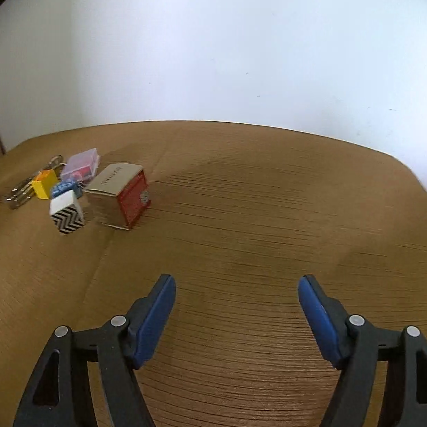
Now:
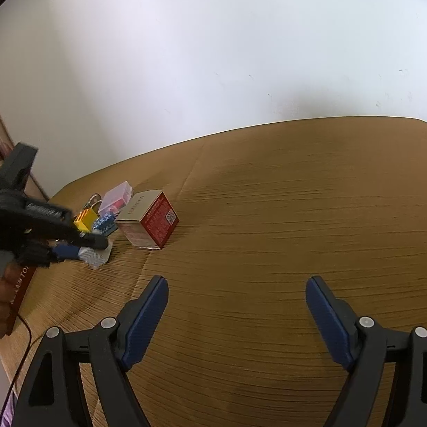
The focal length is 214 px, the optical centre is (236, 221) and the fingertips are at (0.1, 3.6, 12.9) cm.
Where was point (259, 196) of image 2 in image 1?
[240, 194]
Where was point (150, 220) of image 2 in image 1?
[125, 196]
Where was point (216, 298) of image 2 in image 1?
[192, 292]
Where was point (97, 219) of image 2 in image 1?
[57, 183]
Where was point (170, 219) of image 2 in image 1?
[143, 199]
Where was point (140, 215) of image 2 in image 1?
[117, 189]
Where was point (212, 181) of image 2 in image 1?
[189, 168]
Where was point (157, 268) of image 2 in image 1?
[124, 250]
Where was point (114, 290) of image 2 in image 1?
[72, 269]
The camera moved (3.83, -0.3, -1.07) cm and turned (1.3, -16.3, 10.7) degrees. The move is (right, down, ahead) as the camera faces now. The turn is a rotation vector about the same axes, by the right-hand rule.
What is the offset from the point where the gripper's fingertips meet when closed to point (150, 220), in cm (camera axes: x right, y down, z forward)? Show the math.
Match in image 1: (125, 196)
Lens distortion: too large to triangulate
Depth ~ 21.0 cm
Right of the camera ~ -8.9 cm
Down from the camera ~ -0.1 cm
From the fingertips = (right, down, depth) - fingertips = (-8.9, -0.1, 21.0) - (0.1, 3.6, 12.9) = (-9.0, -3.7, 8.1) cm
Between the fingers? no
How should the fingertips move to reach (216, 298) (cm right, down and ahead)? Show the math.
Match in image 1: (192, 292)
Lens distortion: small
Corrected for the turn = (192, 292) rotated by (-1.3, 16.3, -10.7) degrees = (267, 298)
Disparity in x = 267 - 216 = 51 px
Pixels from centre = 267 - 236 = 31 px
Depth = (focal length * move right - pixels from centre * move ahead) / disparity = (214 * 3.83 - 31 * (-1.07)) / 51 = (819.62 - (-33.17)) / 51 = 852.79 / 51 = 16.7 cm
Right of the camera ~ -1.6 cm
Down from the camera ~ 6.3 cm
From the fingertips = (right, down, depth) - fingertips = (-1.6, 6.3, 16.7) - (0.1, 3.6, 12.9) = (-1.7, 2.7, 3.8) cm
Between the fingers? no
